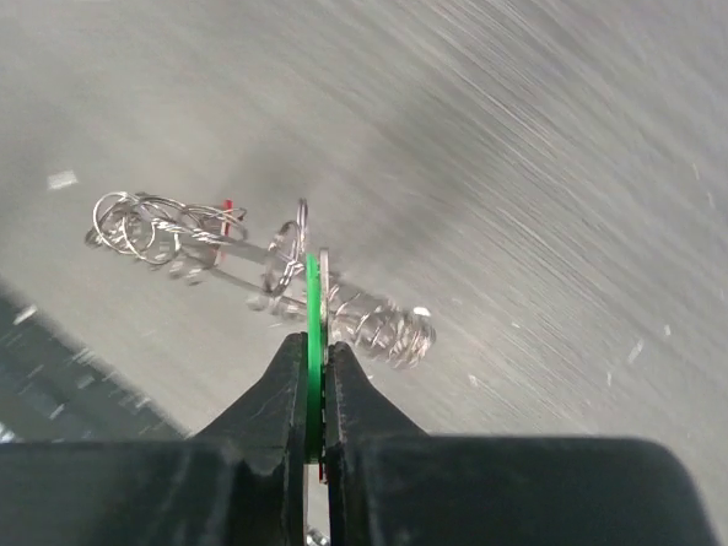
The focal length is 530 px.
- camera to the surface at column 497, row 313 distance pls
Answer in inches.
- Around 15.1in
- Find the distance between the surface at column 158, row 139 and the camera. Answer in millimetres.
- Around 371mm
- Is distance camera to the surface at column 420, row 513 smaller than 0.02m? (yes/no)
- No
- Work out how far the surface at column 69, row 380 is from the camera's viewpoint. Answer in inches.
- Around 15.8in
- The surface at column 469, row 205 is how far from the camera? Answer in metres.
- Around 0.371m
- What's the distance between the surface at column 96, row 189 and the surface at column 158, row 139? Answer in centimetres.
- Around 6.1cm
